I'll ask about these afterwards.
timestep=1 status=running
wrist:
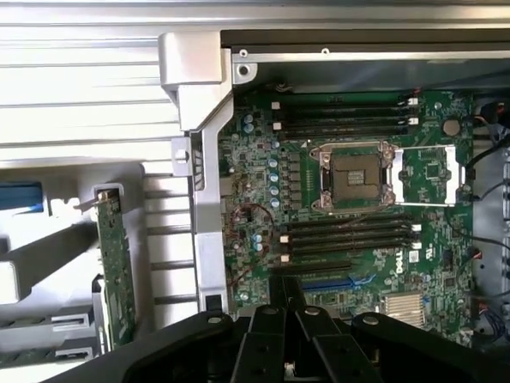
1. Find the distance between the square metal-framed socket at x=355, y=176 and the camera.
0.367m
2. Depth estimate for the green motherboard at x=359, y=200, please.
0.370m
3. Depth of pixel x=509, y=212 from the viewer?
0.411m
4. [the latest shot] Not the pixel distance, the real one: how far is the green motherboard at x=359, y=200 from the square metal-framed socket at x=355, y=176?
0.027m
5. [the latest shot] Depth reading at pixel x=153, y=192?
0.363m
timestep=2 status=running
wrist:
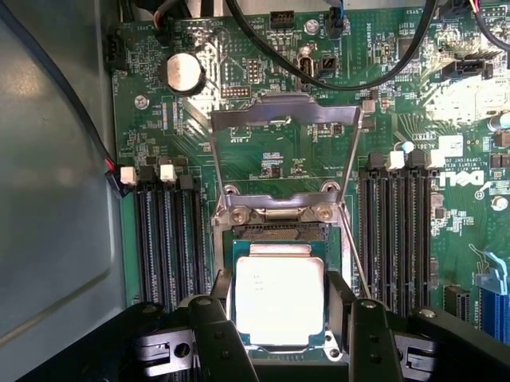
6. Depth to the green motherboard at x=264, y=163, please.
0.174m
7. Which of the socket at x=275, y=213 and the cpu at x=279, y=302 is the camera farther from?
The socket
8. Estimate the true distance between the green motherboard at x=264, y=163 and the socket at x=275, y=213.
0.028m
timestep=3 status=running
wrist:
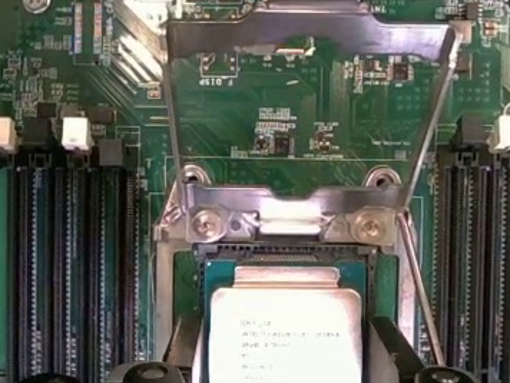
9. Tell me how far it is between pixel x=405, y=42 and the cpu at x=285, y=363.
0.080m
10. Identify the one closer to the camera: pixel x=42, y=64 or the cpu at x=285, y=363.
The cpu at x=285, y=363
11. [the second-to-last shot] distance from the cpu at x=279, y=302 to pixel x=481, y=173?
0.133m
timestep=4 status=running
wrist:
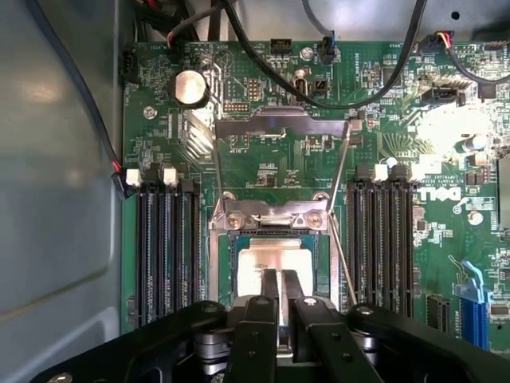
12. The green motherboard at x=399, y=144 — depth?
0.187m
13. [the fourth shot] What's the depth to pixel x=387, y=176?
0.169m
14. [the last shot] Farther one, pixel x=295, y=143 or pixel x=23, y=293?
Pixel x=295, y=143
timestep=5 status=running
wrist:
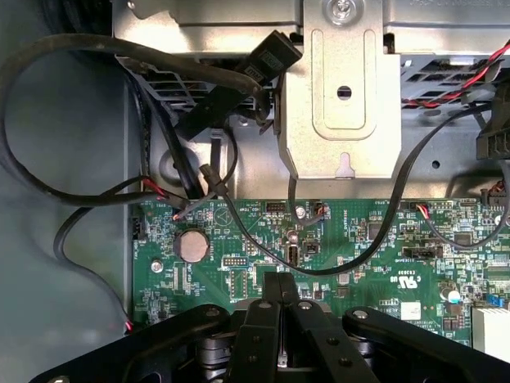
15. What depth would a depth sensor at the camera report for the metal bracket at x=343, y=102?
0.133m
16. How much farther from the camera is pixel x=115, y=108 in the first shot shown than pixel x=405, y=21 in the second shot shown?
0.185m
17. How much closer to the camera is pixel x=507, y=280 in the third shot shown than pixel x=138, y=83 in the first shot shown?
0.185m
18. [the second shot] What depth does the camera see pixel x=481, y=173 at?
0.171m
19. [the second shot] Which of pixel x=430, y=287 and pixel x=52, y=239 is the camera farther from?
Pixel x=430, y=287
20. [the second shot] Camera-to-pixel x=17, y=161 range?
0.106m
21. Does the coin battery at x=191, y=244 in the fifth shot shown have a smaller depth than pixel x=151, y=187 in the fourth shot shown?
Nope
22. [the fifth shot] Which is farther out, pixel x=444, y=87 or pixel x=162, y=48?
Pixel x=444, y=87
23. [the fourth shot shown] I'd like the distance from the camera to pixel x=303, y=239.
0.182m
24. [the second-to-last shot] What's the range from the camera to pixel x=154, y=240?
0.184m
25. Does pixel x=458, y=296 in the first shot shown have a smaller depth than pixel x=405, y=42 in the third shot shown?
Nope
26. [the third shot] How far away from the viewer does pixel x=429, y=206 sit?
0.166m
